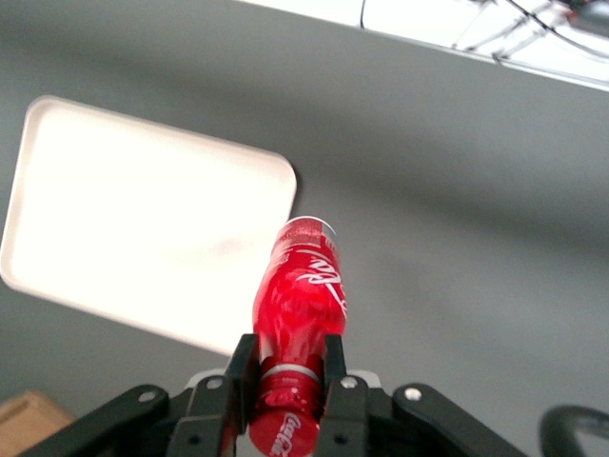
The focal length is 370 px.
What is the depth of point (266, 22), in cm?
46.6
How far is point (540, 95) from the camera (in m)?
0.448
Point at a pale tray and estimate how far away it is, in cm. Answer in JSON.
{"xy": [144, 228], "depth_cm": 50.1}
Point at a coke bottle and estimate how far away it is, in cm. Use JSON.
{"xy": [300, 305], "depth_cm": 15.6}
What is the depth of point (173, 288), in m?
0.500
